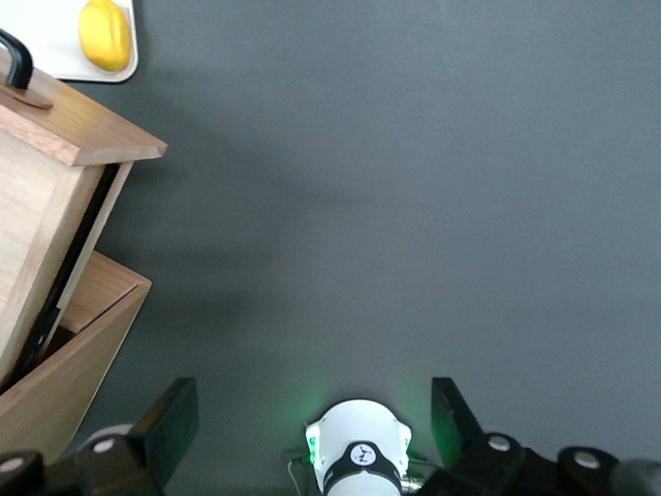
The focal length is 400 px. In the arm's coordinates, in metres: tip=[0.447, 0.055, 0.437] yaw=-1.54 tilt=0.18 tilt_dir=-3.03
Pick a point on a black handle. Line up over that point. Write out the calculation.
Black handle: at (19, 74)
Going straight down, the gripper lands at: (324, 191)
Error right in the picture ≈ -0.215 m
Error up in the picture ≈ 0.135 m
Picture right, in the arm's axes = (cos(yaw), sin(yaw)) = (cos(-1.54), sin(-1.54)) = (0.031, -1.000)
Picture up, in the arm's axes = (-sin(yaw), cos(yaw)) = (1.000, 0.031)
Move = error right × picture right + error up × picture up = -0.215 × (0.031, -1.000) + 0.135 × (1.000, 0.031) = (0.128, 0.219) m
New position = tip + move = (0.447, 0.055) + (0.128, 0.219) = (0.575, 0.274) m
Length of the move = √(0.128² + 0.219²) = 0.254 m
Lined up already (within 0.02 m)? 0.254 ≥ 0.02, so no
